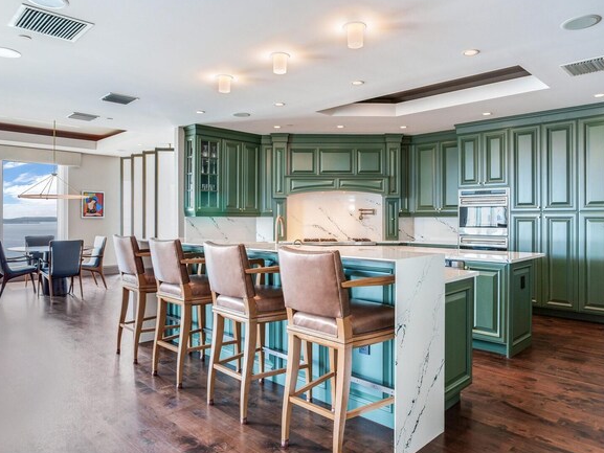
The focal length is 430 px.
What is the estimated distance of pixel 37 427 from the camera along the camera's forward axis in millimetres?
2470

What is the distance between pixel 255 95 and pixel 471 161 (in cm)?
309

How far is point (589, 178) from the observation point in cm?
487

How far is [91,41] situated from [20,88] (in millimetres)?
1740

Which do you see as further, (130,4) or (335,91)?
(335,91)

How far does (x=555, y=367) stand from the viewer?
11.2 feet

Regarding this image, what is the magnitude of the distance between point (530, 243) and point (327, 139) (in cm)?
307

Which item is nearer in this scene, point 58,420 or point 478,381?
point 58,420

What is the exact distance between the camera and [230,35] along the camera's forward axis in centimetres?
306

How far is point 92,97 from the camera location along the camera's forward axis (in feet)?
15.2

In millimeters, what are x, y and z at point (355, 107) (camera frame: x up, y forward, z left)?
(1493, 5423, -668)

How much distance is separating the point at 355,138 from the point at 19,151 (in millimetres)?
6465

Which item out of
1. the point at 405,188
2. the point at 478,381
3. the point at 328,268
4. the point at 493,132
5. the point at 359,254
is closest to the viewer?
the point at 328,268

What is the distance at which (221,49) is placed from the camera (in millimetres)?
3317

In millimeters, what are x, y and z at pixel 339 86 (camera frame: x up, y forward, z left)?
(1352, 4180, -364)

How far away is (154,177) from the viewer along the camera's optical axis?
8153mm

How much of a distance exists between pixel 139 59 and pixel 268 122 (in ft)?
8.05

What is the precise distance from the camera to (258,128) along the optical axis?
6133 mm

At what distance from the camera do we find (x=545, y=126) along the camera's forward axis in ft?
17.0

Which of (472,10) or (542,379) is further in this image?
(542,379)

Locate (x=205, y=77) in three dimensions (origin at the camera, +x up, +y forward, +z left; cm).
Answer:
(136, 397, 88)

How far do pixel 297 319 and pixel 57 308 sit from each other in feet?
16.6

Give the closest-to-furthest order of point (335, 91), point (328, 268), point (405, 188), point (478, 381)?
point (328, 268) → point (478, 381) → point (335, 91) → point (405, 188)
